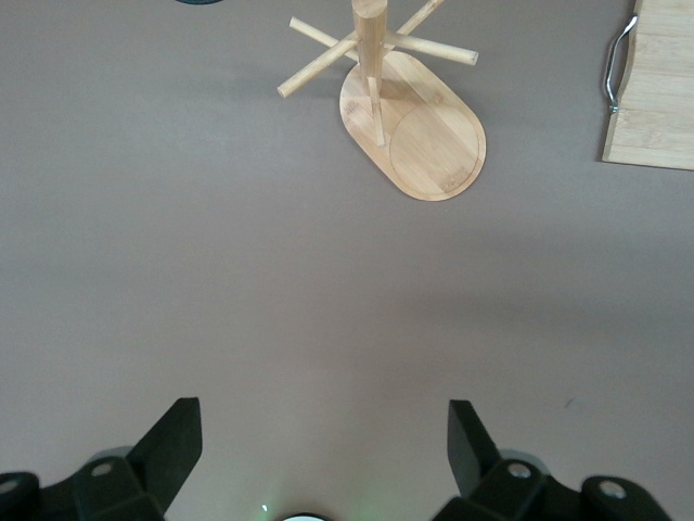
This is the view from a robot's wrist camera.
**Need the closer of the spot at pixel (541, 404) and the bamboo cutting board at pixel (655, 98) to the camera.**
Looks like the bamboo cutting board at pixel (655, 98).

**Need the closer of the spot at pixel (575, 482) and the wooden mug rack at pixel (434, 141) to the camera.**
Looks like the wooden mug rack at pixel (434, 141).

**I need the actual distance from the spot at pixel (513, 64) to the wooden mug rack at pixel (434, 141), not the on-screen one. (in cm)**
About 14.2 cm, straight-line.

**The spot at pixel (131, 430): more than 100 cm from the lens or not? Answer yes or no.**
No.

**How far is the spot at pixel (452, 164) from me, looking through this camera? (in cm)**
Estimated at 56.6 cm.

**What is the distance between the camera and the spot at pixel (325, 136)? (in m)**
That's 0.576 m.

